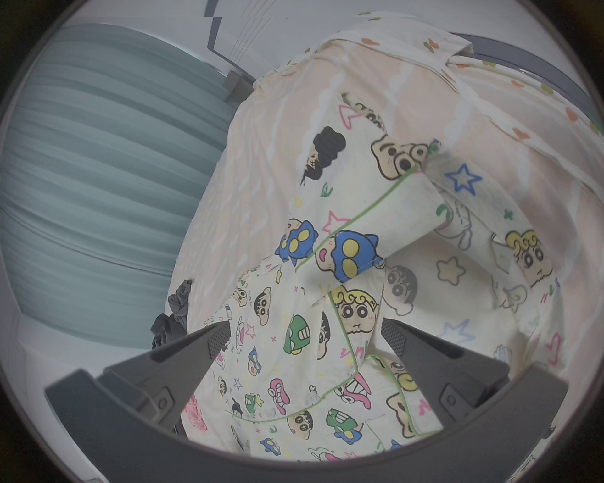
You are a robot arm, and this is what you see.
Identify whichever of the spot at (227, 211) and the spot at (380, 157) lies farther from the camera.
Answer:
the spot at (227, 211)
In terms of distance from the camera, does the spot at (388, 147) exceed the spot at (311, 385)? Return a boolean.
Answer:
false
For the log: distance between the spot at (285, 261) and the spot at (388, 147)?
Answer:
166 millimetres
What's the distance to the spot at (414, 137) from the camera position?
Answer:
111 millimetres
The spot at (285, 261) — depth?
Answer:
207 millimetres
